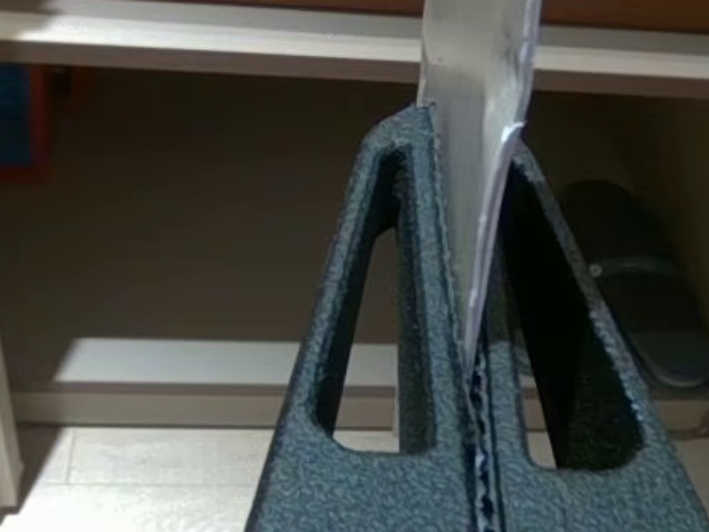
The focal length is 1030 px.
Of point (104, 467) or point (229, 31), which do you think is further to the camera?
point (104, 467)

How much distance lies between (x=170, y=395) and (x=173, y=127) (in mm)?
357

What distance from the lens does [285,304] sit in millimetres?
1017

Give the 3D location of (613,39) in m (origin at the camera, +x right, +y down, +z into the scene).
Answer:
(0.189, -0.167, 0.753)

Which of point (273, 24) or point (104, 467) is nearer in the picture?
point (273, 24)

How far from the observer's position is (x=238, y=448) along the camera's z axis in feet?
3.159

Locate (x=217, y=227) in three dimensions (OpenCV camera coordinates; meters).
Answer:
(-0.144, -0.041, 1.073)

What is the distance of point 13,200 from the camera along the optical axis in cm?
106.1

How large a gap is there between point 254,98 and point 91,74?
193 millimetres

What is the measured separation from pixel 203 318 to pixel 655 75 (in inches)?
18.92

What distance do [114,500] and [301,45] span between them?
446 mm

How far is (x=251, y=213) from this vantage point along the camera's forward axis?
109.3 centimetres

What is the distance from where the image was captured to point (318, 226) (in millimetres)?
1090

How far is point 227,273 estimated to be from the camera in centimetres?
103.4

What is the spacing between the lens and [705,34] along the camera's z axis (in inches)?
30.31

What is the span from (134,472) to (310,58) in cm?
43.2

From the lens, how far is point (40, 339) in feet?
3.117

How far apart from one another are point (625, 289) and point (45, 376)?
55.0 centimetres

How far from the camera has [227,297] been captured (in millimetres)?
1012

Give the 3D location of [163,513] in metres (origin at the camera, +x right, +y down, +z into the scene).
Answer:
(-0.166, 0.212, 0.906)
